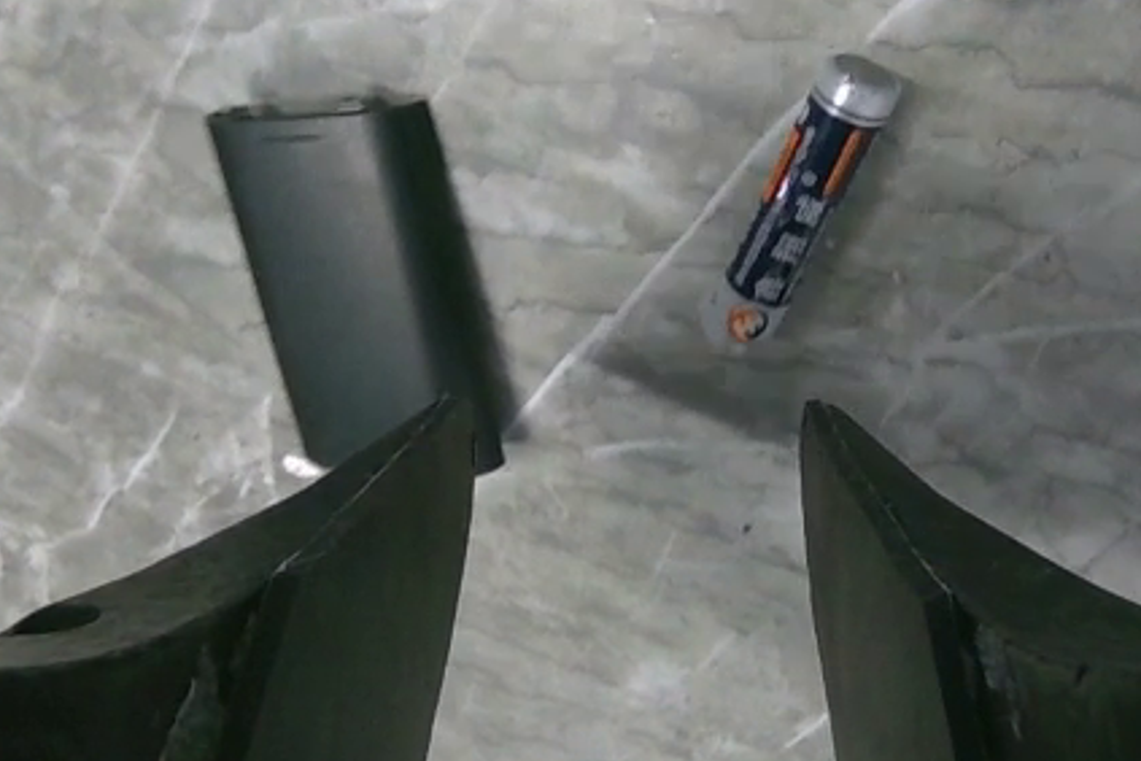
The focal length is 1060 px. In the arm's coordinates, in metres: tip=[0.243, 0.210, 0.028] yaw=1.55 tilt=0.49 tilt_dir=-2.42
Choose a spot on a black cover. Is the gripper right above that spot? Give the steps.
Black cover: pixel (341, 190)
Where the gripper would land: (670, 368)
Gap right in the image ≈ -0.049 m
Gap up in the image ≈ 0.026 m
Image right, in the arm's axes = (cos(yaw), sin(yaw)) = (cos(1.55), sin(1.55)) = (0.021, 1.000)
Image up, in the arm's axes = (-sin(yaw), cos(yaw)) = (-1.000, 0.021)
Move = gap right × image right + gap up × image up = -0.049 × (0.021, 1.000) + 0.026 × (-1.000, 0.021) = (-0.027, -0.048) m
Target = tip + move = (0.243, 0.210) + (-0.027, -0.048) = (0.216, 0.162) m
Distance to move = √((-0.027)² + (-0.048)²) = 0.055 m
Lined up (within 0.02 m)? 0.055 ≥ 0.02, so no
